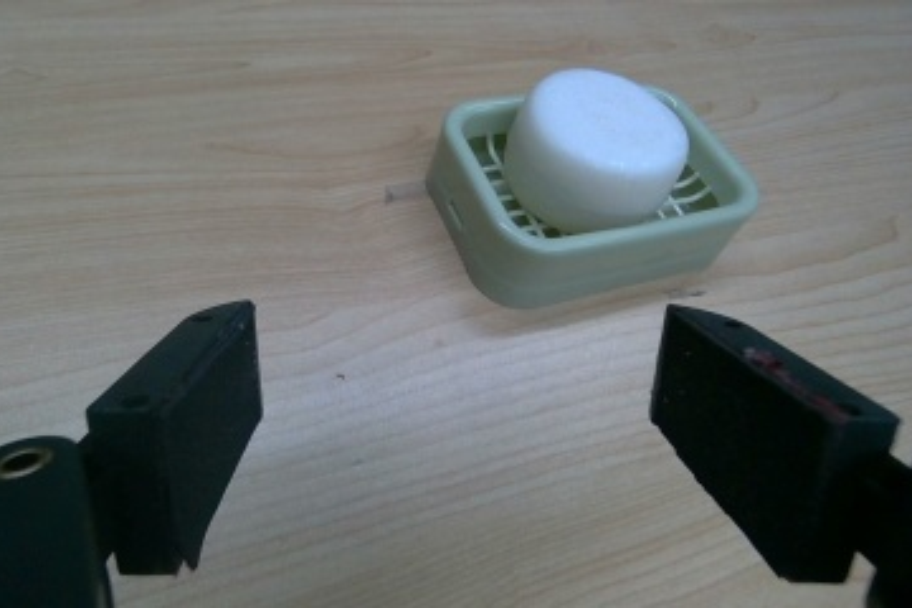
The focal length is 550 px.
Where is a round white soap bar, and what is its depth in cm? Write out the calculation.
Pixel: (599, 145)
Edges: (518, 117), (668, 192)
Span in the image = √((668 - 518)² + (192 - 117)²) = 168 px
Actual span ≈ 6.1 cm
Depth = focal length · actual span / span in the image = 550 · 6.1 / 168 = 20.0 cm
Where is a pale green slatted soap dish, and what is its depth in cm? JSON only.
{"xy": [535, 267], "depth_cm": 19.6}
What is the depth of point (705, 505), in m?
0.182
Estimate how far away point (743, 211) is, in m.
0.219
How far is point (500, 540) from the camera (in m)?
0.167
